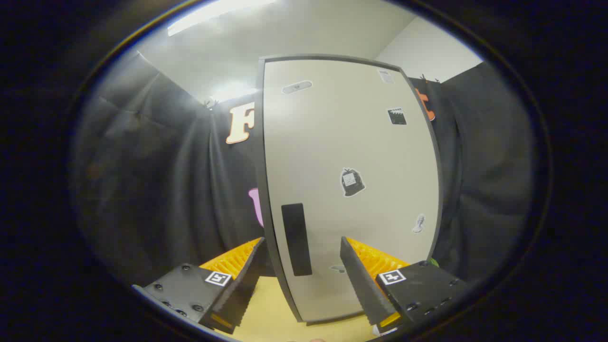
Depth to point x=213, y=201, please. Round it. Roughly 30 inches.
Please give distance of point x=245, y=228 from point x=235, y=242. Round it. Roughly 5 inches.
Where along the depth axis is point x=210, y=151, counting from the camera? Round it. Roughly 32 inches.
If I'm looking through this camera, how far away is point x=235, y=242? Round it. Roughly 30 inches.
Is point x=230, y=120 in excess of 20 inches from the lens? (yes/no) Yes.
